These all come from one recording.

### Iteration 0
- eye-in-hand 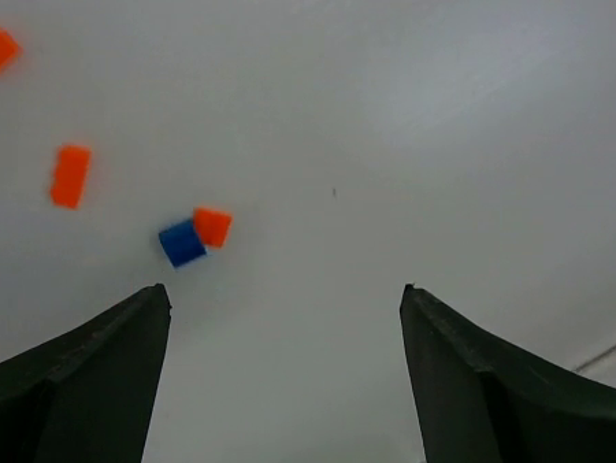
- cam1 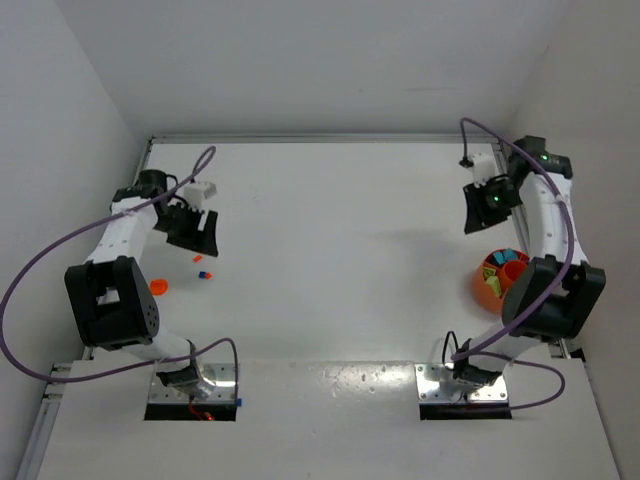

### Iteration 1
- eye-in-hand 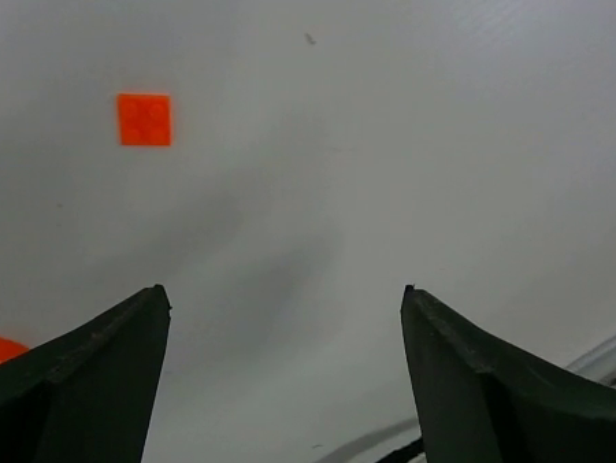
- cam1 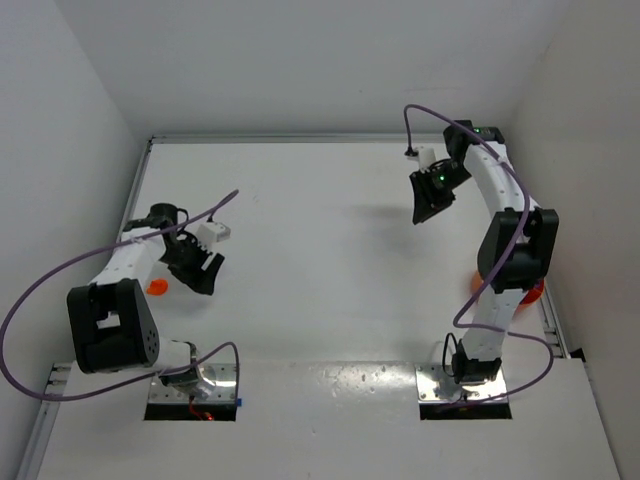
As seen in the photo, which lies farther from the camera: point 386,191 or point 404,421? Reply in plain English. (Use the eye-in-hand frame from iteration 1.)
Point 404,421 lies farther out.
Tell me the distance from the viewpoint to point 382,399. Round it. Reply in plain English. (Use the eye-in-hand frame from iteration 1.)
Somewhere near 0.26 metres.
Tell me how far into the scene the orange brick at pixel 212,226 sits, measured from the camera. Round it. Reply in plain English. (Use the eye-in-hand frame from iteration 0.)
Depth: 0.24 metres.
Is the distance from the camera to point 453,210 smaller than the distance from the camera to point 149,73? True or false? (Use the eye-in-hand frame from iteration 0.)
False.
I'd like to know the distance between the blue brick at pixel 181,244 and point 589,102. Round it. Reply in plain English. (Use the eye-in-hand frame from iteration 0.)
0.21 metres
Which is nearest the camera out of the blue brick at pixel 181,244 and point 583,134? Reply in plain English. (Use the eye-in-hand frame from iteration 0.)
Closer: the blue brick at pixel 181,244
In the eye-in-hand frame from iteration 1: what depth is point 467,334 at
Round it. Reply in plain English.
Close to 0.10 metres.
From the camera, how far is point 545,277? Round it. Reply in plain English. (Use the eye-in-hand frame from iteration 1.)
Looks like 0.23 metres.
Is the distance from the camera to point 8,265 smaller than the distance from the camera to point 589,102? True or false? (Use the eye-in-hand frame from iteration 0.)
True.
